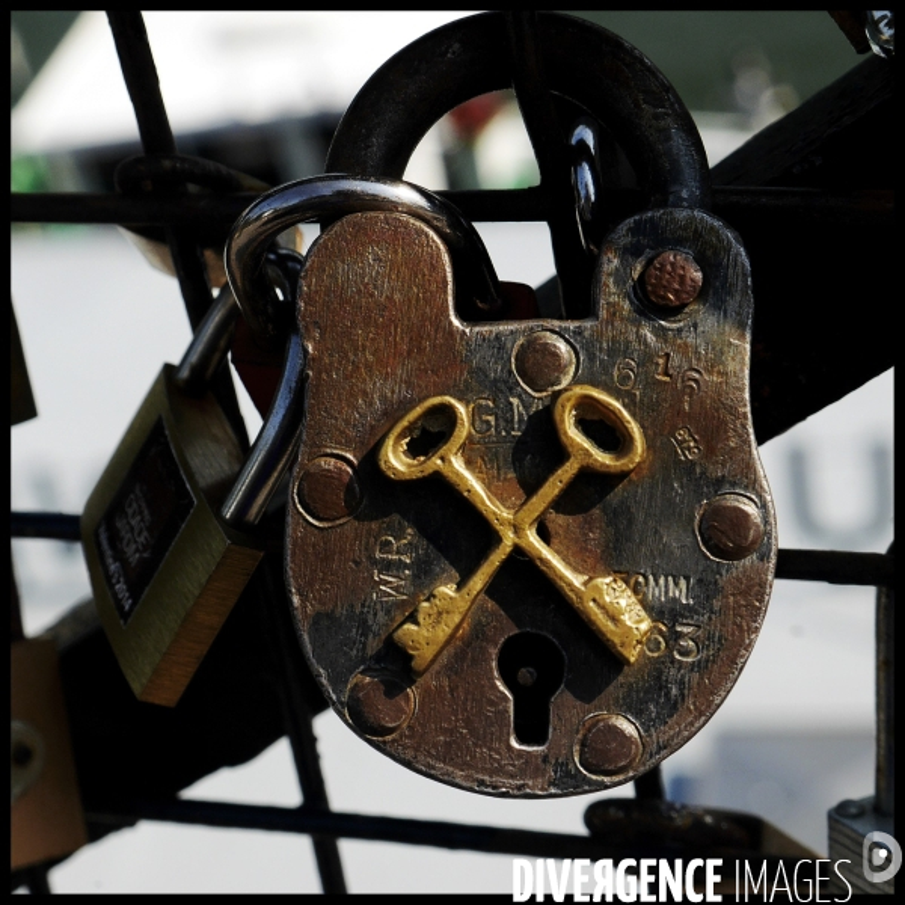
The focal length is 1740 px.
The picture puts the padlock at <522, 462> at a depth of 22.1 centimetres.
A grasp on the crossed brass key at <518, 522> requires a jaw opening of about 3.8 centimetres.
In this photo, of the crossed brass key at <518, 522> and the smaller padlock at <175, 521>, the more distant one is the smaller padlock.
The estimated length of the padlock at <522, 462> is 9.9 centimetres.
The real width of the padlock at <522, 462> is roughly 5.8 centimetres.
